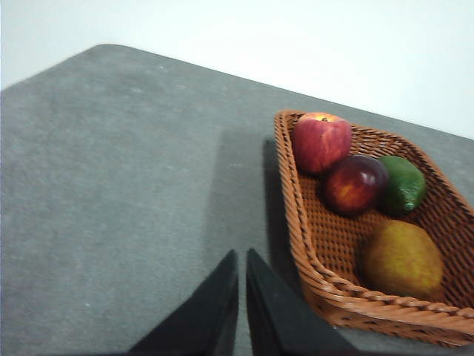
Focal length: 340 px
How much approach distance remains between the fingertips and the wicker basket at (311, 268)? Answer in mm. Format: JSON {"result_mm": 66}
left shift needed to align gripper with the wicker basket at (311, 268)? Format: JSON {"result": false}
